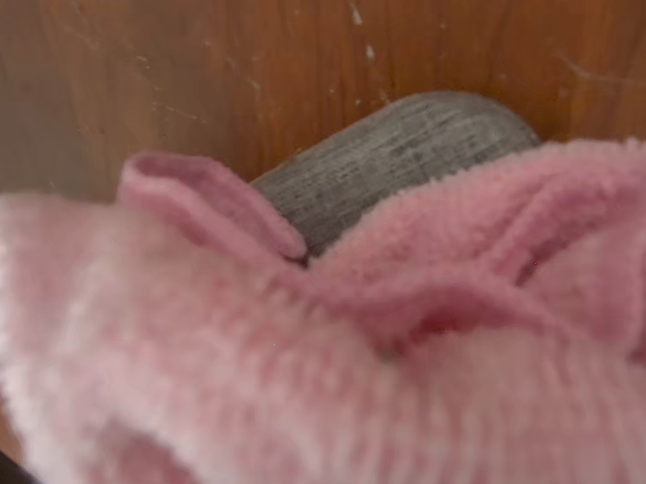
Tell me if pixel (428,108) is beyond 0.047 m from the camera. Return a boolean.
true
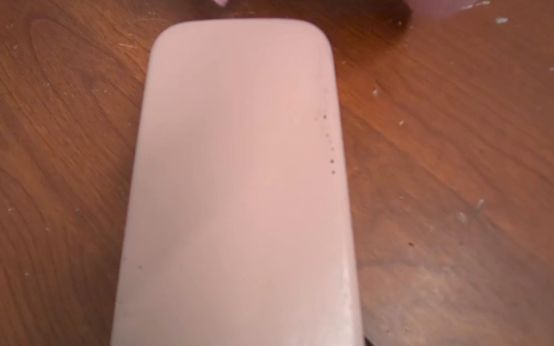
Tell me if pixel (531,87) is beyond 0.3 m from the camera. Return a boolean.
false
